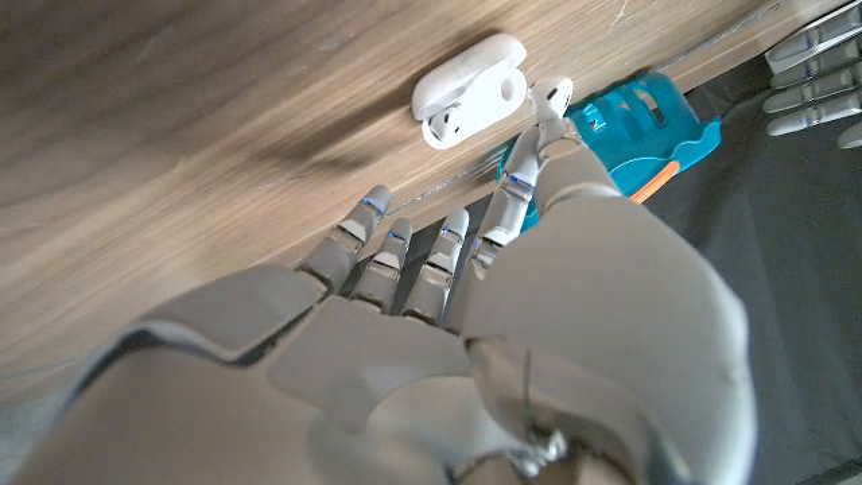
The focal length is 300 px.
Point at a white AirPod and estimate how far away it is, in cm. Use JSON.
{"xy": [472, 92], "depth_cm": 15.0}
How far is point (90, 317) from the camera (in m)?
0.24
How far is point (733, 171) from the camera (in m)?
0.60
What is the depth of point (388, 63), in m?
0.13
